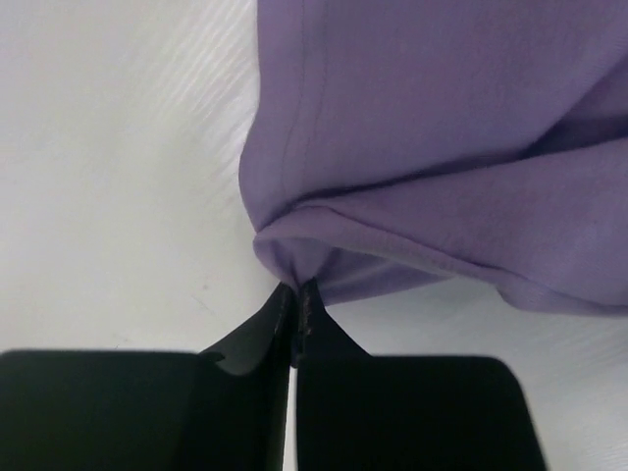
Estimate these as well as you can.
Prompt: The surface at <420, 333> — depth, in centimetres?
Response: 15.9 cm.

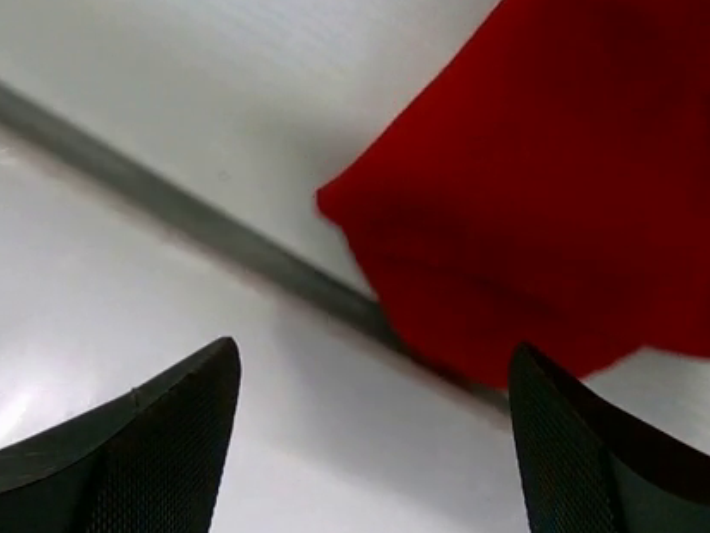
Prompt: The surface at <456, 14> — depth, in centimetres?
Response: 13.1 cm.

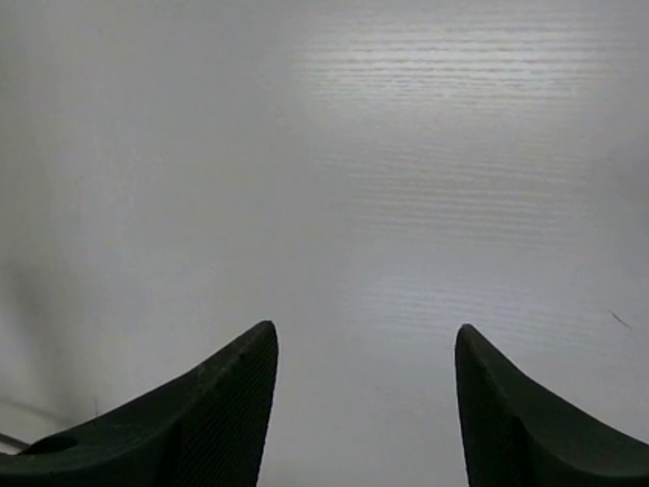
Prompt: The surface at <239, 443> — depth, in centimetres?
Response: 11.5 cm.

